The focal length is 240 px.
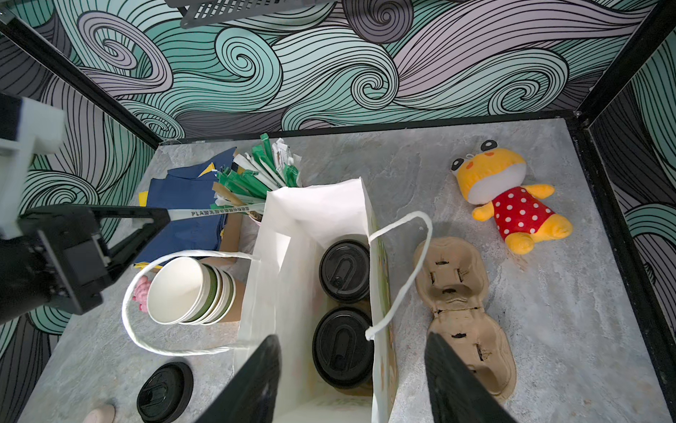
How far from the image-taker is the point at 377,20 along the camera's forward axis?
453 mm

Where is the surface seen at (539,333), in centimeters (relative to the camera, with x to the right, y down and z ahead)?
(32.0, 18.1, 37.2)

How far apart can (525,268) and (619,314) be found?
0.441 feet

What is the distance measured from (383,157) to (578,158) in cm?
39.3

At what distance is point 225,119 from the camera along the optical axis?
0.73 meters

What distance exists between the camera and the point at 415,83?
0.55 meters

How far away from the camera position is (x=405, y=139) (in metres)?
0.59

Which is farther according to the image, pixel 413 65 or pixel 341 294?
pixel 413 65

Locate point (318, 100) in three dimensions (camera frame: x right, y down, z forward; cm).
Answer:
(-4.7, -26.5, 62.7)

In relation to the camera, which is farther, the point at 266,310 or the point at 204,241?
the point at 204,241

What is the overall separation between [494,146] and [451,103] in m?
0.18

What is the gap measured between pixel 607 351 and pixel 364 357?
0.37m

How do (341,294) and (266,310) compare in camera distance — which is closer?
(266,310)

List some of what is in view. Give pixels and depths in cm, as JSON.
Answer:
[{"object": "tall white paper bag", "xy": [284, 219], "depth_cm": 29.9}]

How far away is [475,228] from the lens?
462 millimetres

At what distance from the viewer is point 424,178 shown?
53.3cm

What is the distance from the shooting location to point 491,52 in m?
0.47

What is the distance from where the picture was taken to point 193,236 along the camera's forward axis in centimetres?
56.2
